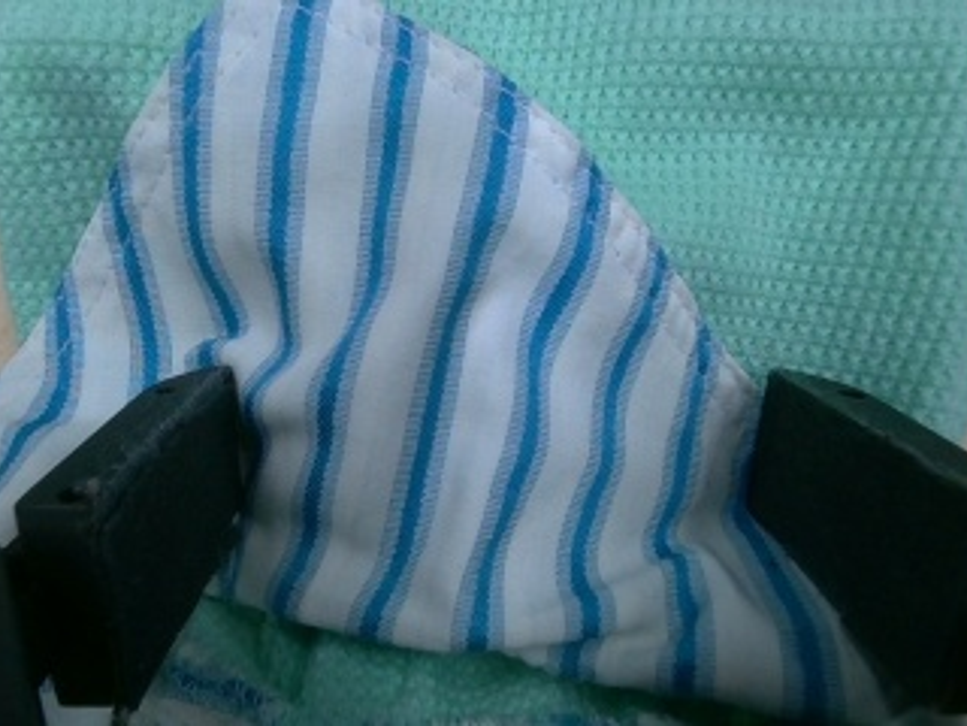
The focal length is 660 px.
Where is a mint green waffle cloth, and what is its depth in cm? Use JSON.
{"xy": [778, 119], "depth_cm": 9.8}
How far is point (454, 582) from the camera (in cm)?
9.1
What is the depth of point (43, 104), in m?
0.097
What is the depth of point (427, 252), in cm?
9.1
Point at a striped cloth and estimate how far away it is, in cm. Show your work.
Pixel: (364, 237)
Endpoints: (380, 641), (483, 66)
Apparent span = √((483 - 380)² + (641 - 66)²) = 584 px
True span ≈ 8.0 cm
Depth = focal length · true span / apparent span = 660 · 8.0 / 584 = 9.0 cm
